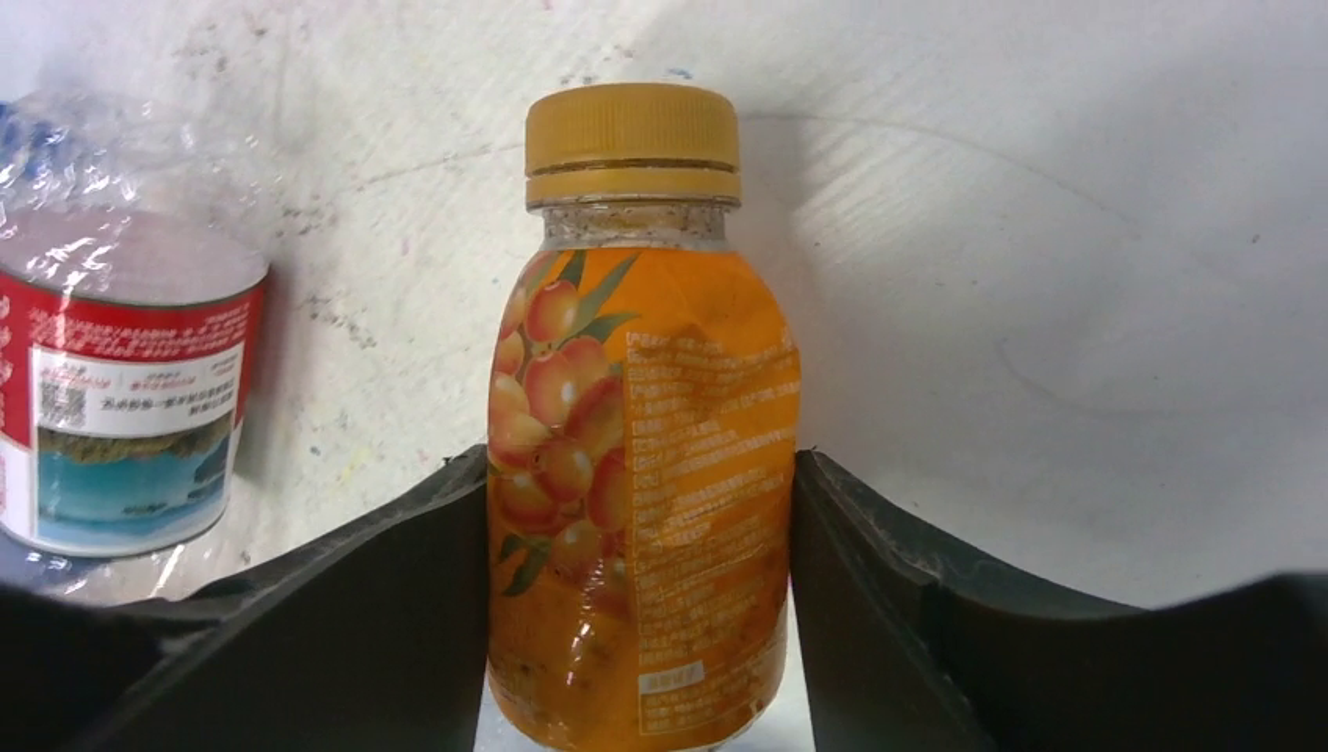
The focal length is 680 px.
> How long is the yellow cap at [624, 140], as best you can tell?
~36 mm
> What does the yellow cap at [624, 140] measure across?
~18 mm
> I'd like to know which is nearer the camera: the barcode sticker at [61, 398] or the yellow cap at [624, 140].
the yellow cap
